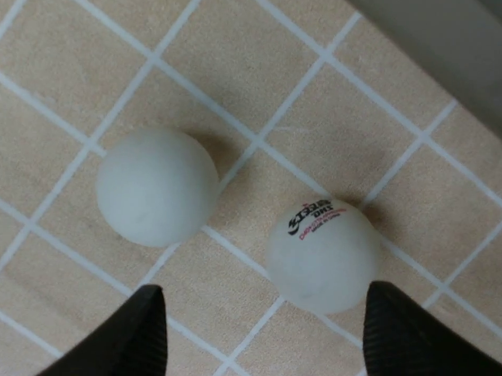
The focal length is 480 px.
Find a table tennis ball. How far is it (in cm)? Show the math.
Pixel: (158, 176)
Edges: (99, 168), (213, 206)
Size in the image = √((213 − 99)² + (206 − 168)²) = 120 px
Actual size ≈ 3.7 cm
Depth = focal length × actual size / size in the image = 480 × 3.7 / 120 = 14.8 cm
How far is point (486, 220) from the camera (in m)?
0.187
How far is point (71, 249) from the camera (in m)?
0.185
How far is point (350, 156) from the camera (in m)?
0.180
